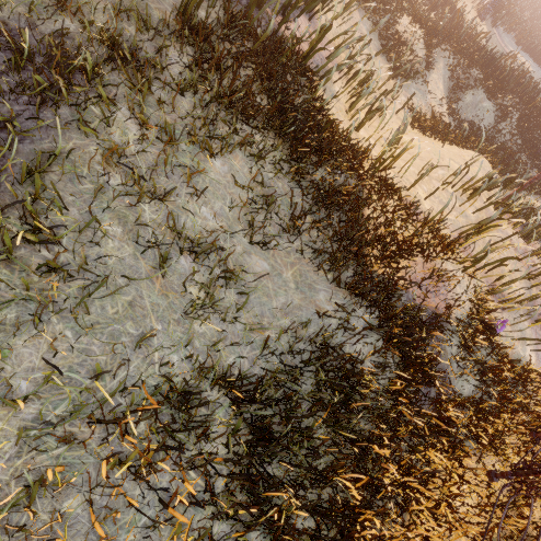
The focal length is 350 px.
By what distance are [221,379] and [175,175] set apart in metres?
2.66

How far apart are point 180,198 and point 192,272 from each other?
39.3 inches

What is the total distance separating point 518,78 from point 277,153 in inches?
747

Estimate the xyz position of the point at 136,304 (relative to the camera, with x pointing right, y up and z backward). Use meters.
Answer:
(-1.38, -0.37, -3.60)

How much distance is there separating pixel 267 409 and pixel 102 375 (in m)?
1.97

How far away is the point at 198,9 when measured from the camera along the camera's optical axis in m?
6.15

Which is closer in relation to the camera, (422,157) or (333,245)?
(333,245)

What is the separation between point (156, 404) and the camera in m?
2.93

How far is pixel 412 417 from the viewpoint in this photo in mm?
5789

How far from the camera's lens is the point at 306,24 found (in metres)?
9.61

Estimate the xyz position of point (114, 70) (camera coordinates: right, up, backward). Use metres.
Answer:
(-2.01, 2.55, -4.80)

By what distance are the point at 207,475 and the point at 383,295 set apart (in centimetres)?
408

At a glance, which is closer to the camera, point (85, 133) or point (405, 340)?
point (85, 133)

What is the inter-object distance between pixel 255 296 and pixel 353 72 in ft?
32.6

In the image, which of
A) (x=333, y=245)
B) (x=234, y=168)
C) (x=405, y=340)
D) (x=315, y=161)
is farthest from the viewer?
(x=315, y=161)

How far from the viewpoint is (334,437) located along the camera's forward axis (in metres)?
4.39

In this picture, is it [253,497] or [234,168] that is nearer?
[253,497]

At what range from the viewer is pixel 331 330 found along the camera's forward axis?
5.30 metres

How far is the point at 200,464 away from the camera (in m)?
2.93

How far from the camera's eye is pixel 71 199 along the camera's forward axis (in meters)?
3.64

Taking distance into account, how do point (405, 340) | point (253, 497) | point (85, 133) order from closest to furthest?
point (253, 497) → point (85, 133) → point (405, 340)

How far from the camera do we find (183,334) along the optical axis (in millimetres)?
3830

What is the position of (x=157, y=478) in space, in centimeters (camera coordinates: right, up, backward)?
(-93, -171, -273)
